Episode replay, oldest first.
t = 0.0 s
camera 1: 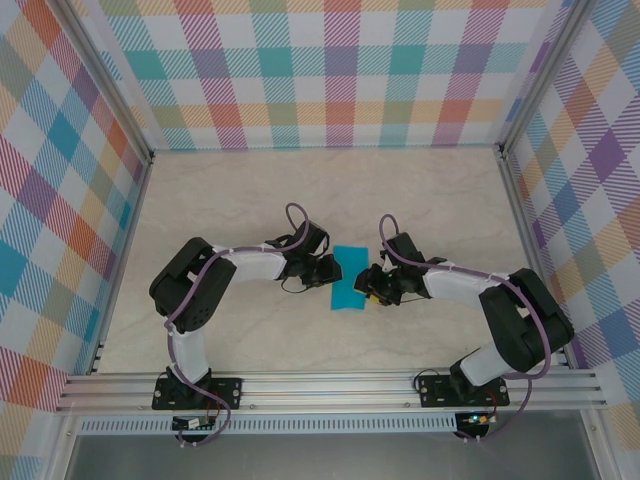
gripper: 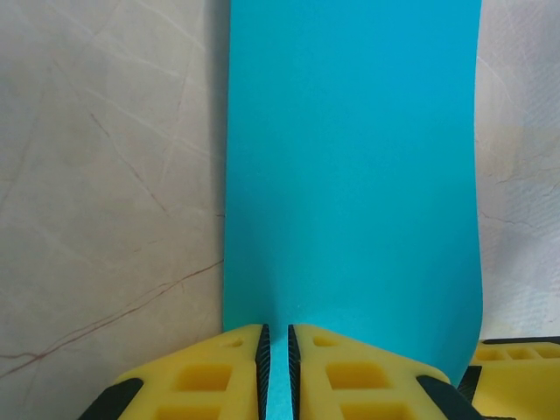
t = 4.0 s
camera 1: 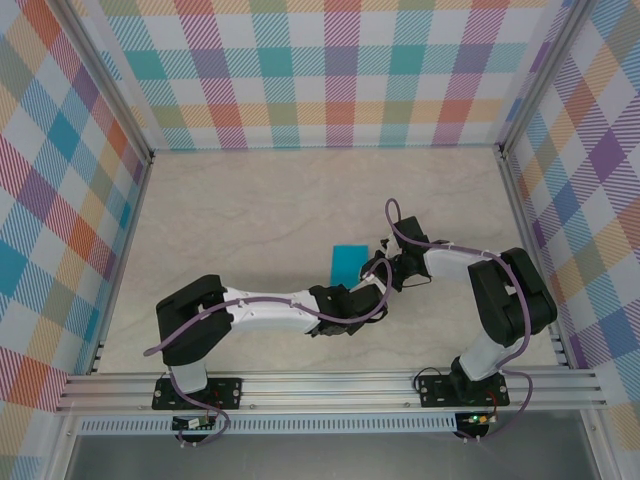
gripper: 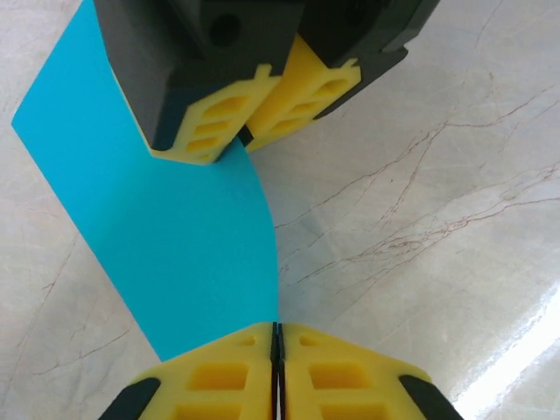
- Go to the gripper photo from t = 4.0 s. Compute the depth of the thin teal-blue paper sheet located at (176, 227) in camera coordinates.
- 145 millimetres
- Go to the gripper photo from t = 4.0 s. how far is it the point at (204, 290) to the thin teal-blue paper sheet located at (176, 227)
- 29 millimetres
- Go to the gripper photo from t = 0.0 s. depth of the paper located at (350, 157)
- 95 millimetres
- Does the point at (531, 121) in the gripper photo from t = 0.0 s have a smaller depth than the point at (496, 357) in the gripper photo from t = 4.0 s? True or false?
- false
